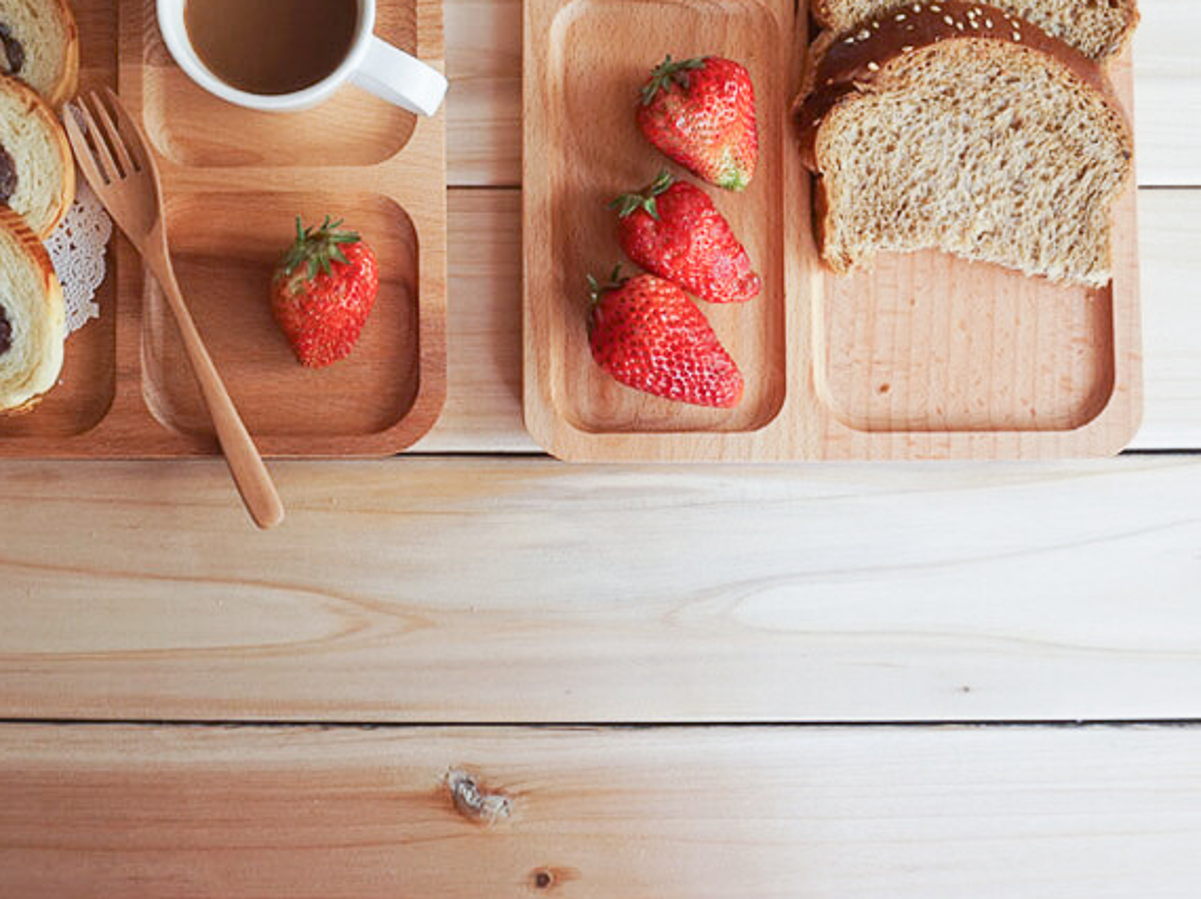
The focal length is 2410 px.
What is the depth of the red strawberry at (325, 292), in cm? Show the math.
Edge pixels: (325, 217), (325, 368)
Real size ≈ 4.8 cm
Apparent size = 368 - 217 = 151 px
Distance = focal length * real size / apparent size = 2410 * 4.8 / 151 = 76.6 cm
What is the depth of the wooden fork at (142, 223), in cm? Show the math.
Edge pixels: (76, 96), (283, 517)
Real size ≈ 15.1 cm
Apparent size = sqrt((283 - 76)^2 + (517 - 96)^2) = 469 px
Distance = focal length * real size / apparent size = 2410 * 15.1 / 469 = 77.6 cm
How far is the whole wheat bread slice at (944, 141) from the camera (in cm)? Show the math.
Edge pixels: (800, 141), (1133, 141)
Real size ≈ 10.9 cm
Apparent size = 1133 - 800 = 333 px
Distance = focal length * real size / apparent size = 2410 * 10.9 / 333 = 78.9 cm
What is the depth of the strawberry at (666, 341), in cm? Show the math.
Edge pixels: (592, 354), (730, 355)
Real size ≈ 4.4 cm
Apparent size = sqrt((730 - 592)^2 + (355 - 354)^2) = 138 px
Distance = focal length * real size / apparent size = 2410 * 4.4 / 138 = 76.8 cm
